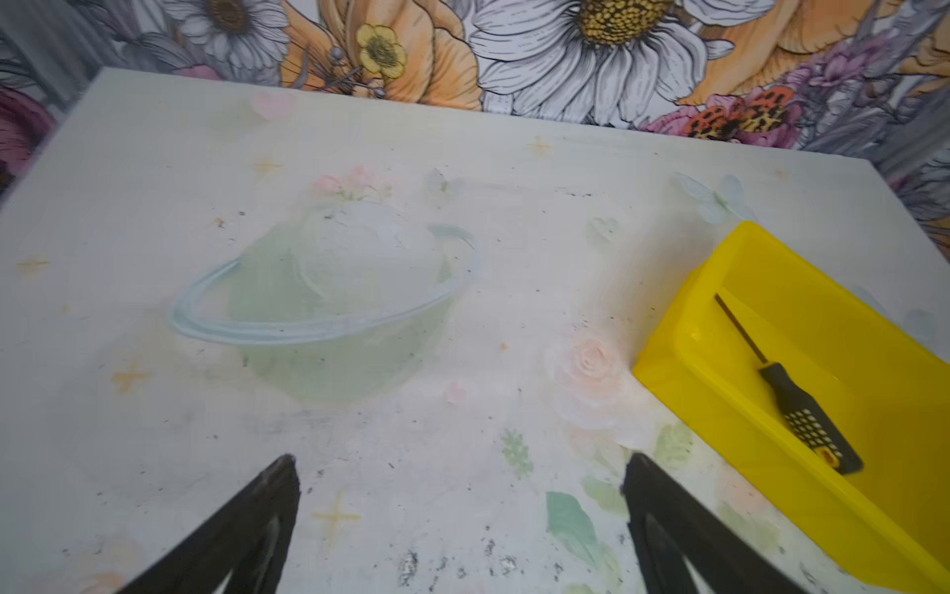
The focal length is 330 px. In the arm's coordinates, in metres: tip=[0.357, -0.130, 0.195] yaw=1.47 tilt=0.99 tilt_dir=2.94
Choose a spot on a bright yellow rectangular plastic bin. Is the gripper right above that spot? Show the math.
Bright yellow rectangular plastic bin: at (724, 407)
Spot straight below the gripper: (424, 488)
Offset right in the picture ≈ 0.223 m
Offset up in the picture ≈ 0.048 m
Picture right, in the arm's axes = (cos(yaw), sin(yaw)) = (cos(1.47), sin(1.47)) = (0.101, 0.995)
Picture up, in the arm's axes = (-sin(yaw), cos(yaw)) = (-0.995, 0.101)
Move = offset right × picture right + offset up × picture up = 0.223 × (0.101, 0.995) + 0.048 × (-0.995, 0.101) = (-0.025, 0.227) m
New position = tip + move = (0.357, -0.130) + (-0.025, 0.227) = (0.332, 0.097) m
Length of the move = √((-0.025)² + 0.227²) = 0.228 m
Lined up (within 0.02 m)? 0.228 ≥ 0.02, so no
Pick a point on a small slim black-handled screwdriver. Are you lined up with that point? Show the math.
Small slim black-handled screwdriver: at (813, 427)
Spot straight below the gripper: (424, 488)
Offset right in the picture ≈ 0.342 m
Offset up in the picture ≈ 0.041 m
Picture right, in the arm's axes = (cos(yaw), sin(yaw)) = (cos(1.47), sin(1.47)) = (0.101, 0.995)
Picture up, in the arm's axes = (-sin(yaw), cos(yaw)) = (-0.995, 0.101)
Move = offset right × picture right + offset up × picture up = 0.342 × (0.101, 0.995) + 0.041 × (-0.995, 0.101) = (-0.006, 0.344) m
New position = tip + move = (0.357, -0.130) + (-0.006, 0.344) = (0.351, 0.214) m
Length of the move = √((-0.006)² + 0.344²) = 0.344 m
Lined up (within 0.02 m)? 0.344 ≥ 0.02, so no
